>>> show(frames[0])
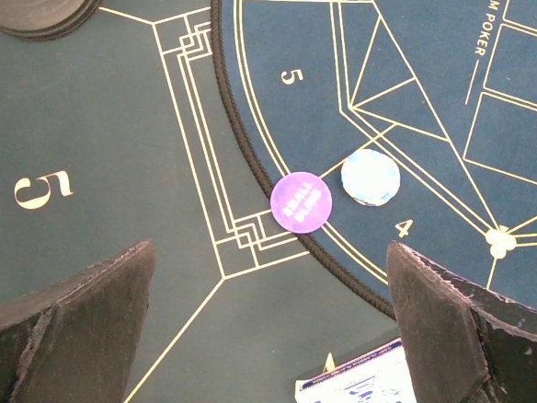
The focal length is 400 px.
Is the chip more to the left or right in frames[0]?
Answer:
Right.
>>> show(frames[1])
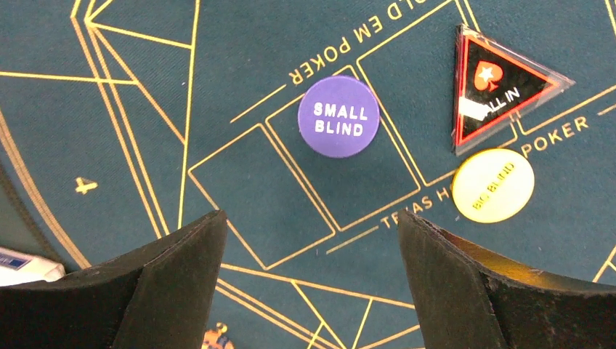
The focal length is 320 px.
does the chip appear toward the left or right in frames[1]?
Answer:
Right.
